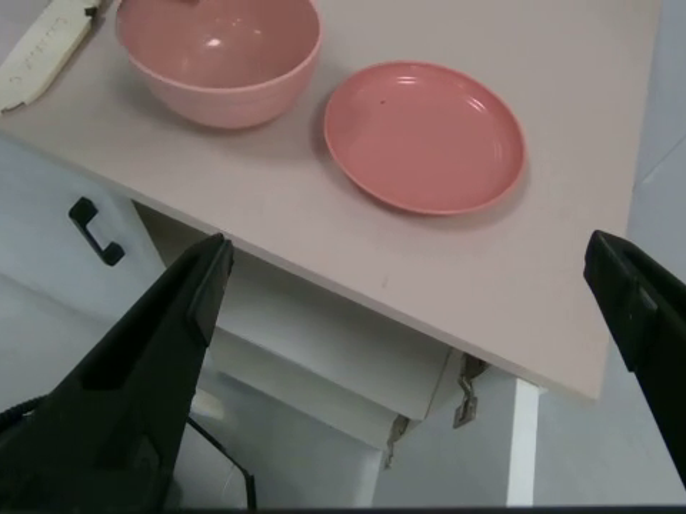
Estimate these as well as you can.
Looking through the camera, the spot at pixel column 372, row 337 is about 67.5 centimetres away.
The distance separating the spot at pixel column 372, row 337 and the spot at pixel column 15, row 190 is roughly 47.4 centimetres.
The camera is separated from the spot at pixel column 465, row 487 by 37.6 centimetres.
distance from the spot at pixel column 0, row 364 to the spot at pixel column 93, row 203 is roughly 83.8 centimetres
